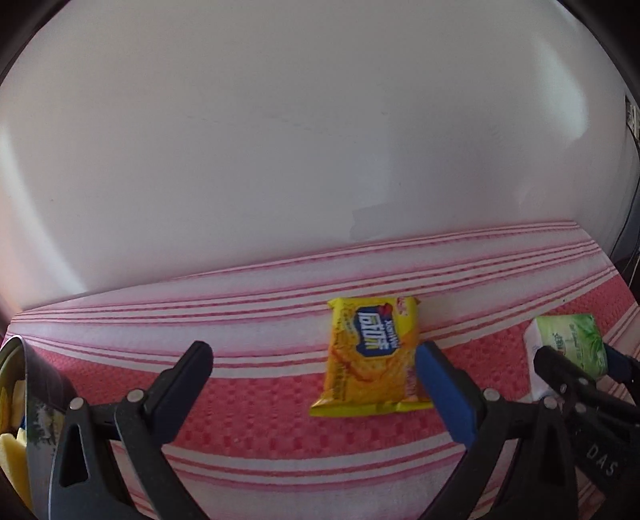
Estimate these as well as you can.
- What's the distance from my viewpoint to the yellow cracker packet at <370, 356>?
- 12.2cm
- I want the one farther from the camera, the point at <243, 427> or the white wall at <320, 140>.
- the white wall at <320, 140>
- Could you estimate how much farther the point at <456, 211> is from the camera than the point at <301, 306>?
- 3.2cm
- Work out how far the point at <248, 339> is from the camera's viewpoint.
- 16.0cm
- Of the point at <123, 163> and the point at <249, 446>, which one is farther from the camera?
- the point at <123, 163>
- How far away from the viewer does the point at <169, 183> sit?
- 16.4cm
